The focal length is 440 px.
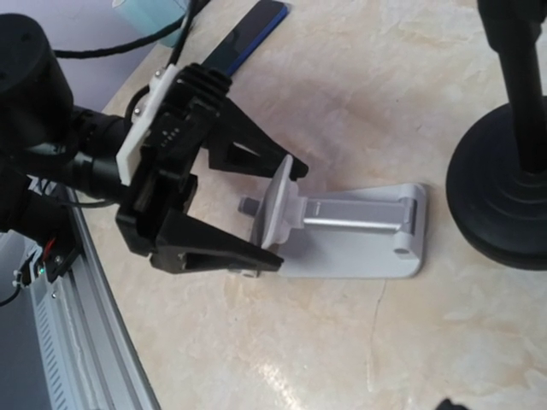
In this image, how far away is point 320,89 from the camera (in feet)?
1.299

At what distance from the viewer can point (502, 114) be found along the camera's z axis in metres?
0.253

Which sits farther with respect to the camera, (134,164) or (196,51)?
(196,51)

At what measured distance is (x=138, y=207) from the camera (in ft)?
0.811

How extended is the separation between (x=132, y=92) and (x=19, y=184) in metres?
0.241

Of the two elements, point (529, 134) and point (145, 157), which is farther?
point (145, 157)

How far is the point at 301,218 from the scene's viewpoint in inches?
10.76

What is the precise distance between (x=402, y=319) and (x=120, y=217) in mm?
176

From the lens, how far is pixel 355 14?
420mm

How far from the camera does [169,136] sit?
0.677ft

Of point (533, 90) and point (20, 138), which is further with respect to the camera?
point (20, 138)

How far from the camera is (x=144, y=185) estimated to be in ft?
0.825

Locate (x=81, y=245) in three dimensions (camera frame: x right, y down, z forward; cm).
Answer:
(-23.9, 5.1, 52.8)

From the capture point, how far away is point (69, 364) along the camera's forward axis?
1.408 ft

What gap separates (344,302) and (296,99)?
0.695 feet

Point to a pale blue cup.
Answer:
(149, 10)

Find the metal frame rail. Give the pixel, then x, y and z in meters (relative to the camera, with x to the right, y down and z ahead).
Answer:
(77, 342), at (-0.208, 0.148, 0.438)

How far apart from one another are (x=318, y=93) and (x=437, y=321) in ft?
0.779

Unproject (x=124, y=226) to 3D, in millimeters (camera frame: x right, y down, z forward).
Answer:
(-84, 12, 245)
